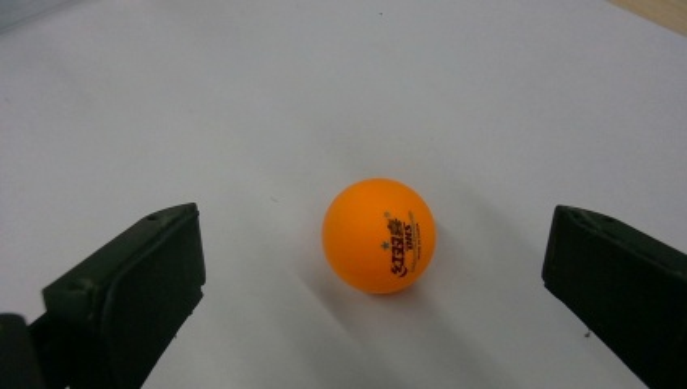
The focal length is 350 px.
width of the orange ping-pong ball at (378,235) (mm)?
Approx. 37 millimetres.

